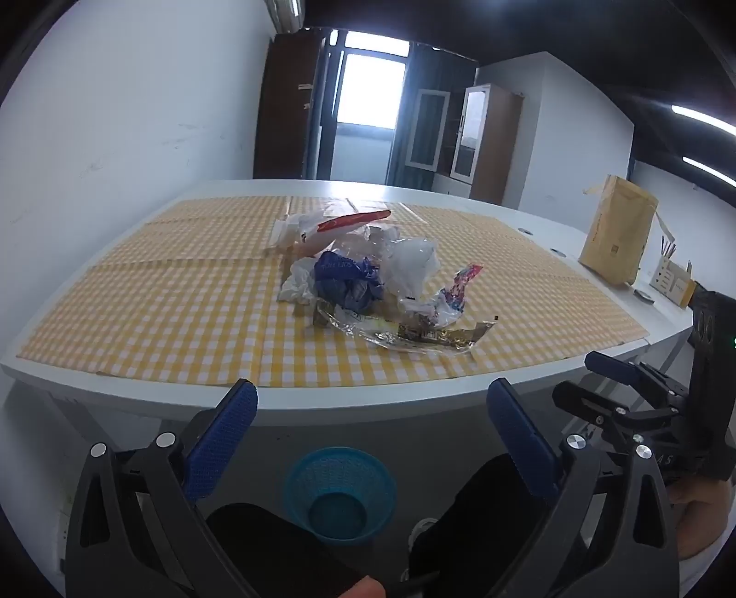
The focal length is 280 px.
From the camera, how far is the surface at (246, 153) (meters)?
About 1.814 m.
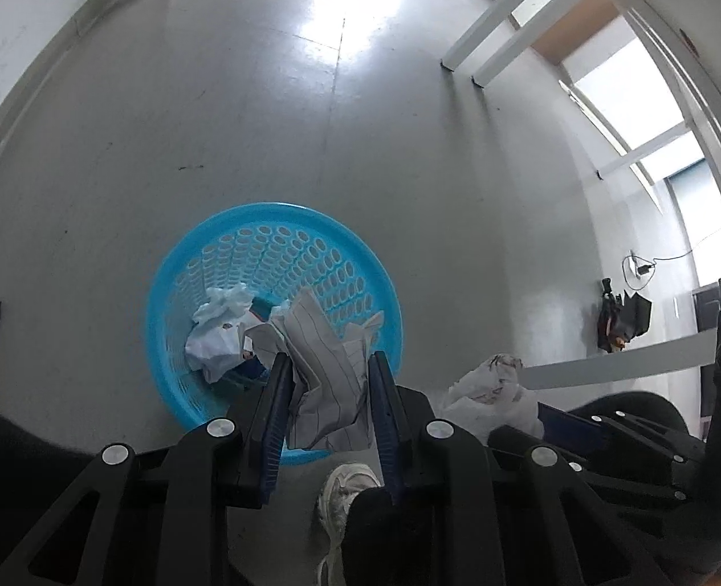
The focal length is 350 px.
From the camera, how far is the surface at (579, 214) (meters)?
About 1.241 m.
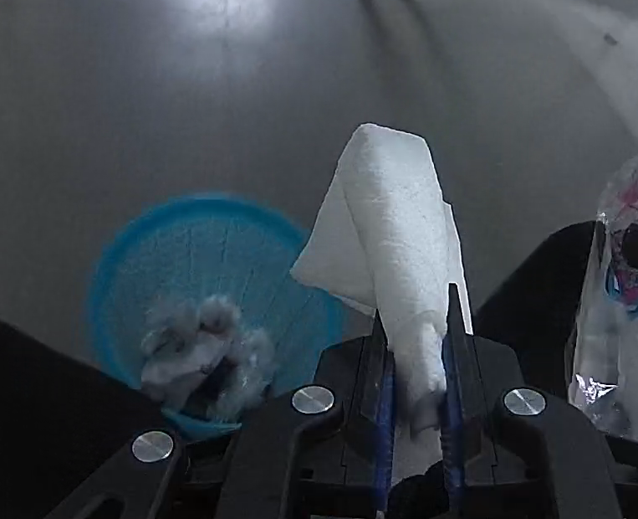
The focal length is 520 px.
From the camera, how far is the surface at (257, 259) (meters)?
About 0.633 m.
